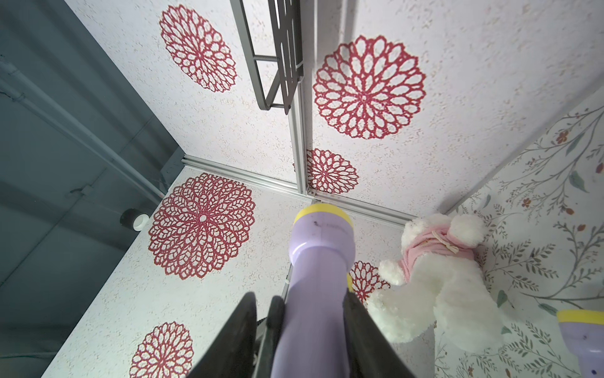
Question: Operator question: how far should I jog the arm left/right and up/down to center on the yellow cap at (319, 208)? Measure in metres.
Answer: right by 0.013 metres; up by 0.011 metres

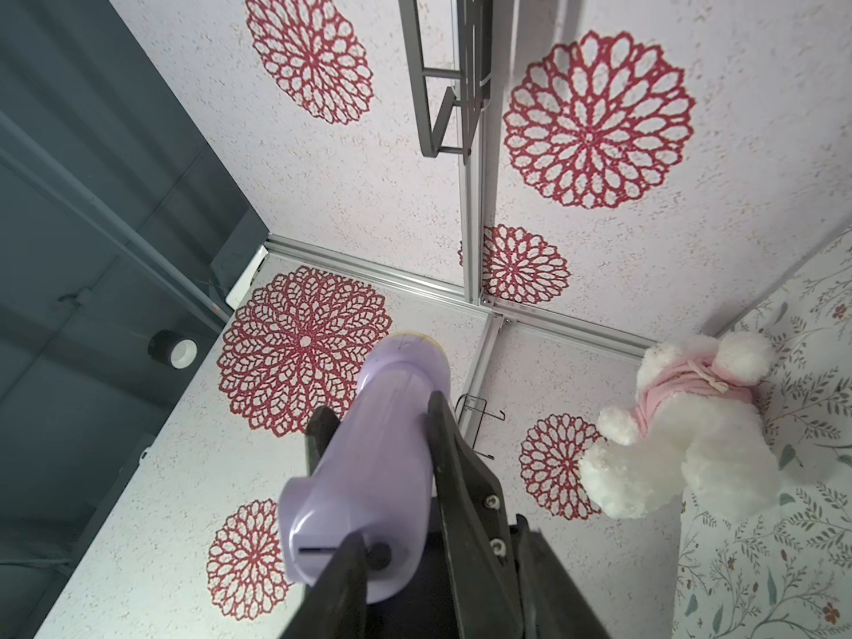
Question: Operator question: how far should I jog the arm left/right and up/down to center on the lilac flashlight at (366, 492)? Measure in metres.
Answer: left by 0.019 metres; up by 0.015 metres

